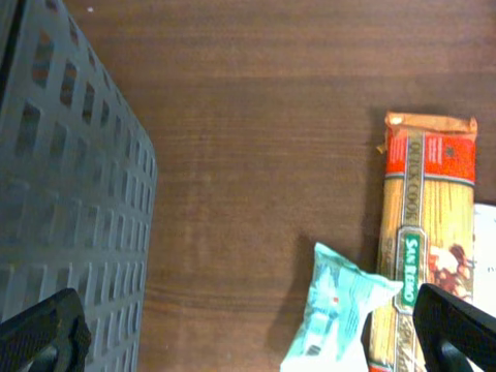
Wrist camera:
quick check: the grey slatted crate at [58, 227] left or right of the tool tip
(a) right (b) left
=> (b) left
What is the remaining forward travel for the fingers to reach the grey slatted crate at [58, 227]?
(a) 5 cm (b) 8 cm
=> (b) 8 cm
How far the fingers are from the mint packet at [349, 290]?
(a) 15 cm (b) 39 cm (c) 24 cm (d) 9 cm
=> (c) 24 cm
